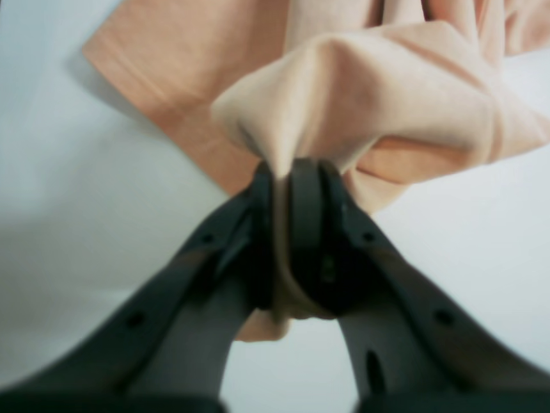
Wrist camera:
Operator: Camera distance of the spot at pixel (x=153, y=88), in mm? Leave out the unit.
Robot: 247
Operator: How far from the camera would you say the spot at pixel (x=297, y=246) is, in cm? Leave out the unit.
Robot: 9.3
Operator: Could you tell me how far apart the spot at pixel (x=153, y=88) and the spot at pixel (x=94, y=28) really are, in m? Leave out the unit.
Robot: 0.081
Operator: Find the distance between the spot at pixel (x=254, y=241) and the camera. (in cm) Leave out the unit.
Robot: 9.1
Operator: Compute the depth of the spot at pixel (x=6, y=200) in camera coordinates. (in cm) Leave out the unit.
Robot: 28.4
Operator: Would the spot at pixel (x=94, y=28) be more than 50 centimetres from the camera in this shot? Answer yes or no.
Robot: no
